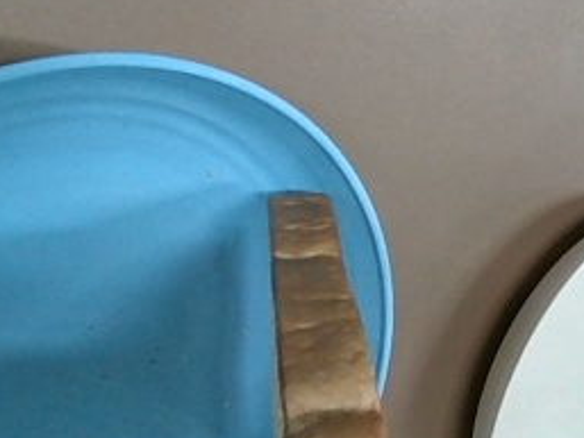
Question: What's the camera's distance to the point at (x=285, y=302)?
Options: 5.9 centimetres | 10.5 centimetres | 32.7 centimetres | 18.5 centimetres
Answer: 18.5 centimetres

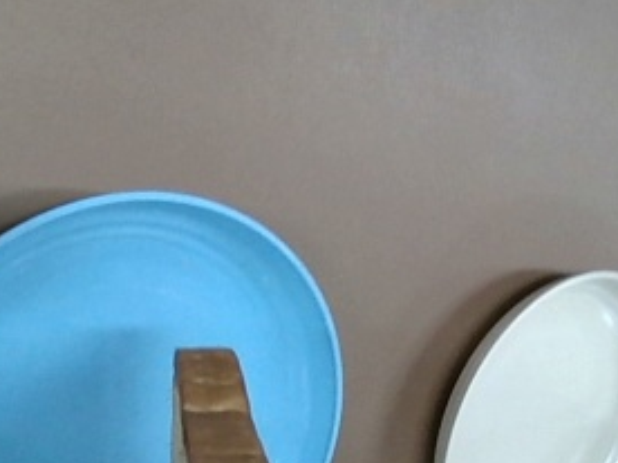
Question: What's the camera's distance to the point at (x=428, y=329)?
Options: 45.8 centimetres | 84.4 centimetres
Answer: 45.8 centimetres

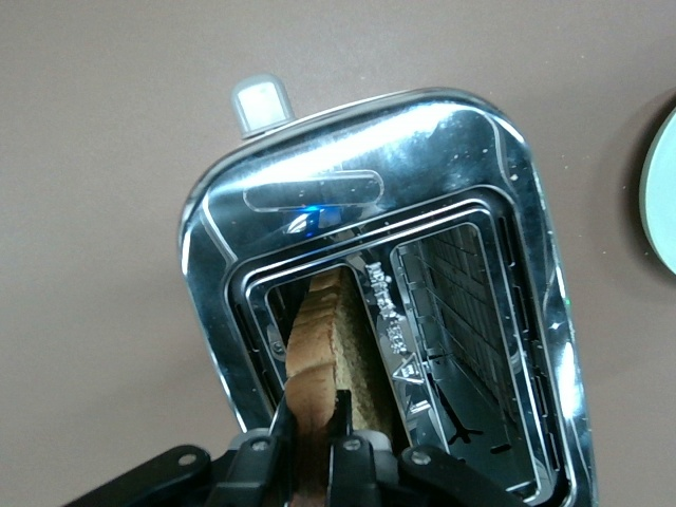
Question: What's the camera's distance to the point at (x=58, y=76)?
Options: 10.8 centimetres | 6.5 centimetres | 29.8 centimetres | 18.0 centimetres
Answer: 29.8 centimetres

